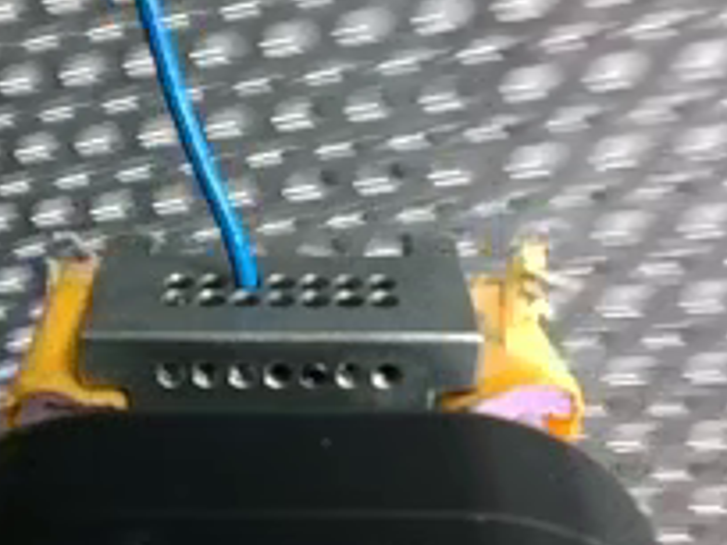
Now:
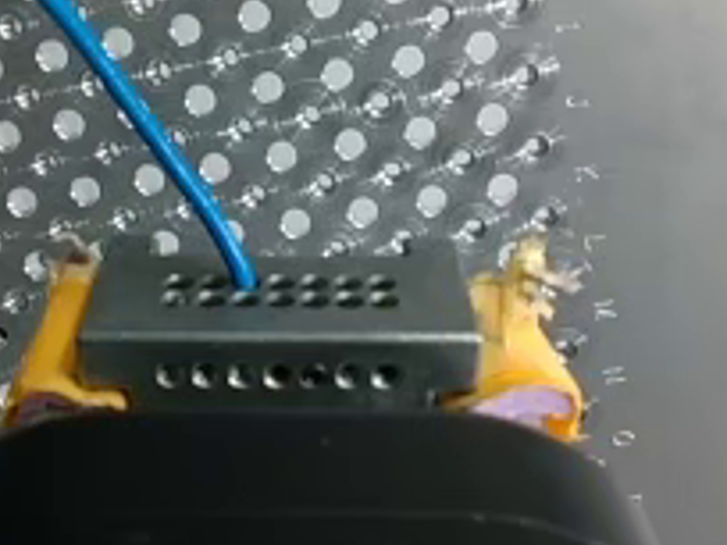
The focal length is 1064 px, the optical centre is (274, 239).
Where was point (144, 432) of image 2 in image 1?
on the gripper
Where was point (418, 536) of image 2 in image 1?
on the gripper
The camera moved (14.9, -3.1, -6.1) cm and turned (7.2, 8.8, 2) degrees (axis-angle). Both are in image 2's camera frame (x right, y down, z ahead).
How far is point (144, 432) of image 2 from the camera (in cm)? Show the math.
Same point in image 1: it moves with the camera, so can't triangulate
Estimated depth: about 8.7 cm
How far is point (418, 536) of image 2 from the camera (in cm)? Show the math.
Same point in image 1: it moves with the camera, so can't triangulate
Estimated depth: about 7.6 cm
